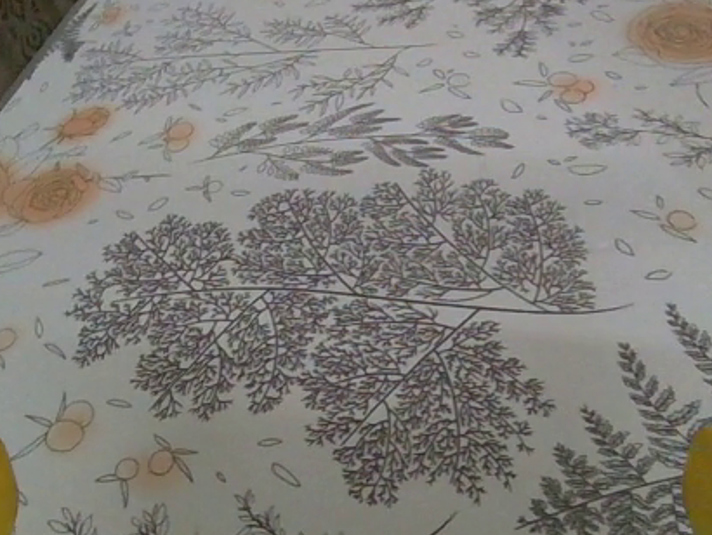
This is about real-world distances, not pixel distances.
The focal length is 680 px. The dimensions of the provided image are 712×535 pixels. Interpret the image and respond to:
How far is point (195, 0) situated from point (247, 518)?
0.246 metres

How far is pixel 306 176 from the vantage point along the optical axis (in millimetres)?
231

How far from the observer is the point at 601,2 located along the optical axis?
0.267 m

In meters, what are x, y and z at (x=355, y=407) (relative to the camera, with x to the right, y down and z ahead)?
(0.000, 0.036, 0.177)

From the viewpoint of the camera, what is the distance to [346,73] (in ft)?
0.861

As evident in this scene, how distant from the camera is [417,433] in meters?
0.171

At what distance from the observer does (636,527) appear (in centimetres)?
15.1

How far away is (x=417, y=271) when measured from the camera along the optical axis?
20.0 centimetres

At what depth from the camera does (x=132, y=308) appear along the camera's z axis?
0.207 meters

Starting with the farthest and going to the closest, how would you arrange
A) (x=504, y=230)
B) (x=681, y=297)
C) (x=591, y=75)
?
(x=591, y=75) → (x=504, y=230) → (x=681, y=297)

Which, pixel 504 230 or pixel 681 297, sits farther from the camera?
pixel 504 230

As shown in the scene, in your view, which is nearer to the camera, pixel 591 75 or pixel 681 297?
pixel 681 297

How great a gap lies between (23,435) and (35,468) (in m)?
0.012

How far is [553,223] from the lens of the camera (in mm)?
204

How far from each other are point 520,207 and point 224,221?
0.312 ft

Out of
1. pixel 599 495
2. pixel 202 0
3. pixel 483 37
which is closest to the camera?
pixel 599 495

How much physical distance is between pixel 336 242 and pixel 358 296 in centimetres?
2.2

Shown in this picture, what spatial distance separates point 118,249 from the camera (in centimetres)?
22.3

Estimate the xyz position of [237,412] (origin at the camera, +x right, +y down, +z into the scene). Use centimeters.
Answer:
(-3.2, 3.8, 18.1)

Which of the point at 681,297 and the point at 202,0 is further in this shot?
the point at 202,0

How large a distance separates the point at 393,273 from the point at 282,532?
3.03 inches

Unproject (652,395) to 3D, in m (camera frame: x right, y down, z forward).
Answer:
(0.072, 0.031, 0.168)

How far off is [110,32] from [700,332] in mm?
275
